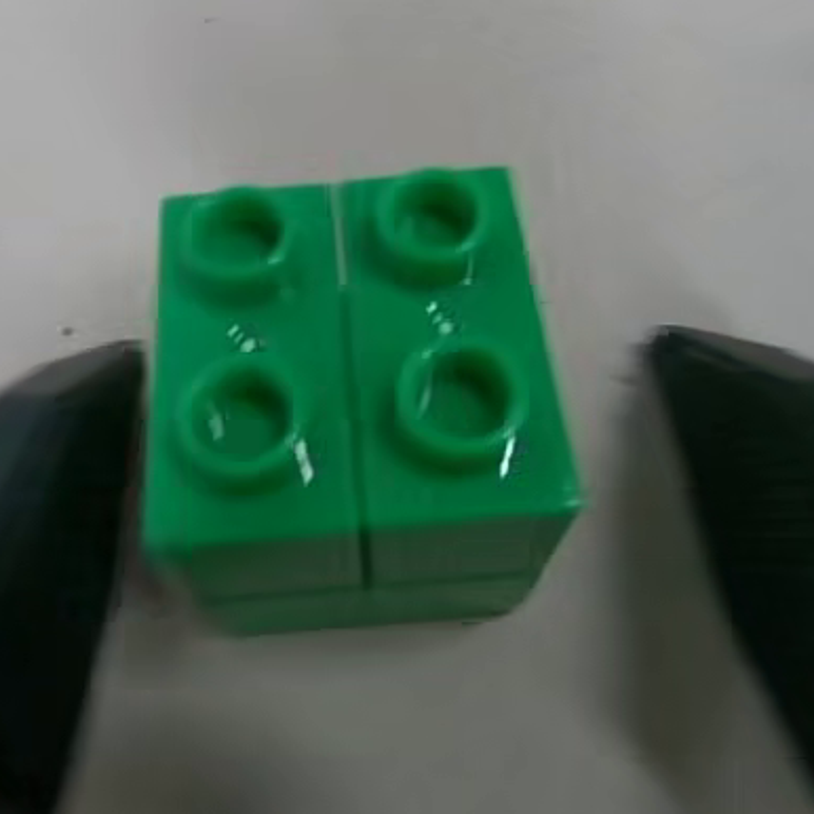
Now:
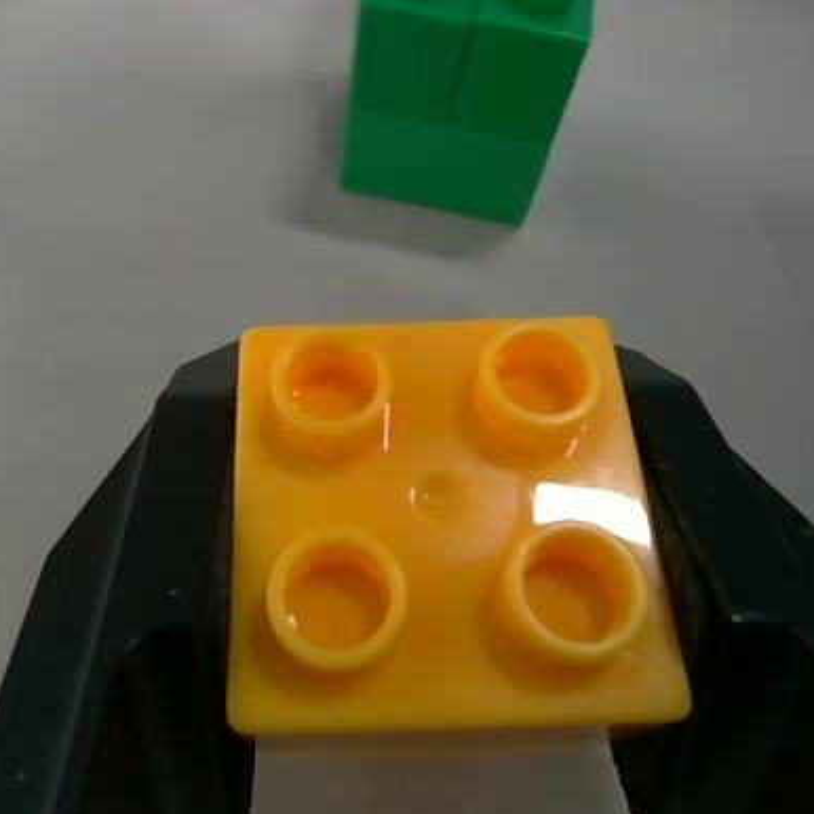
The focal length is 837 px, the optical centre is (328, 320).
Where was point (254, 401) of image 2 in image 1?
moved
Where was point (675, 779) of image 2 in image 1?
on the gripper
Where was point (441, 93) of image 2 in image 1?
moved
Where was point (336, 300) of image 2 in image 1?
out of view
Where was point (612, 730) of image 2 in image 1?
on the gripper
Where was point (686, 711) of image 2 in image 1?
on the gripper
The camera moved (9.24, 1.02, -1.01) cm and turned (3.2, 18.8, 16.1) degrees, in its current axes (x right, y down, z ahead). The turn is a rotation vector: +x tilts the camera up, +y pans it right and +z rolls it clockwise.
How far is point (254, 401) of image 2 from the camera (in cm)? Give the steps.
In image 1: it moved, so can't triangulate
Depth by eye ≈ 7.3 cm
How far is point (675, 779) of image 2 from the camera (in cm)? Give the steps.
In image 1: it moves with the camera, so can't triangulate
Depth by eye ≈ 6.8 cm
